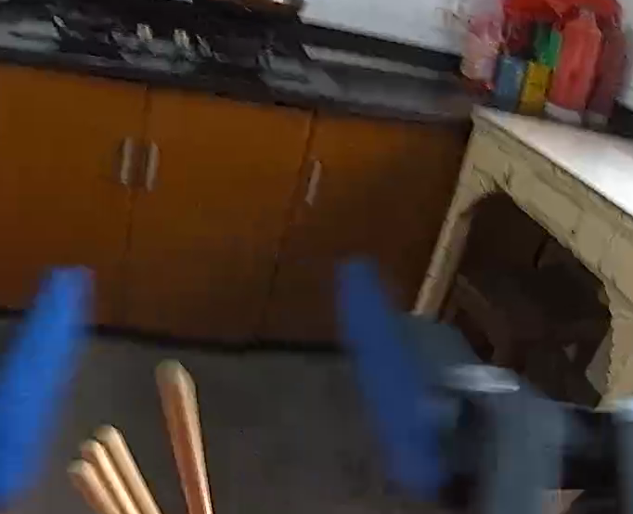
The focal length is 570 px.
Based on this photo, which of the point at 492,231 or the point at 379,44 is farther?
the point at 379,44

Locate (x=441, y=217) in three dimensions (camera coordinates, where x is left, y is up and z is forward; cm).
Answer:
(-33.1, 9.4, 149.6)

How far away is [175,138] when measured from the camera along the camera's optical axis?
3.979ft

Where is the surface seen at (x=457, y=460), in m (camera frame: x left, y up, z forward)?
(-0.022, -0.032, 0.082)

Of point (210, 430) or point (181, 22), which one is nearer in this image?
point (210, 430)

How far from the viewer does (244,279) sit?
4.757 ft

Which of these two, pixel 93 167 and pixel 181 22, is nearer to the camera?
pixel 93 167

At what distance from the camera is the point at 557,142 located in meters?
1.21

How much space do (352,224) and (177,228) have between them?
1.410ft

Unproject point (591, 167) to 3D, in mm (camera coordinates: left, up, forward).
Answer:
(-554, 147, 1044)

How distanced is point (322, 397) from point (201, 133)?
757 mm

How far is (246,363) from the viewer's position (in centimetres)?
154.4

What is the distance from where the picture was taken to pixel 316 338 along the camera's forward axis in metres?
1.62

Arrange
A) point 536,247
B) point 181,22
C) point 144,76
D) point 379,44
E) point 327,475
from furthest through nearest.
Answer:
1. point 379,44
2. point 536,247
3. point 181,22
4. point 327,475
5. point 144,76

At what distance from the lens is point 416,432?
8.8 centimetres

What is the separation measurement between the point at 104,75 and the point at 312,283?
74.2cm

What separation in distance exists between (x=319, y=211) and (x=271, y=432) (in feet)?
1.81

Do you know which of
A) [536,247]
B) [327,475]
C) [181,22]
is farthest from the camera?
[536,247]

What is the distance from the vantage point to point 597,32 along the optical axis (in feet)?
5.06

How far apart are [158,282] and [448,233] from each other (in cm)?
73.2

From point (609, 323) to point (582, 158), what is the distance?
41.3 centimetres

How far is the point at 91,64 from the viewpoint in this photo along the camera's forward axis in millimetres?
1078

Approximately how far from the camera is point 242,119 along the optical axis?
122.8 centimetres
